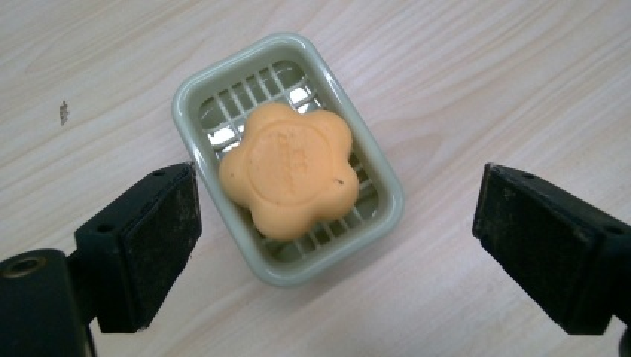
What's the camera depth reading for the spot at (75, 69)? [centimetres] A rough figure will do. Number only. 21
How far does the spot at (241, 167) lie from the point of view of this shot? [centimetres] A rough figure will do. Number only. 14
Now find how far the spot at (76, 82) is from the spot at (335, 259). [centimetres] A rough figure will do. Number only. 20
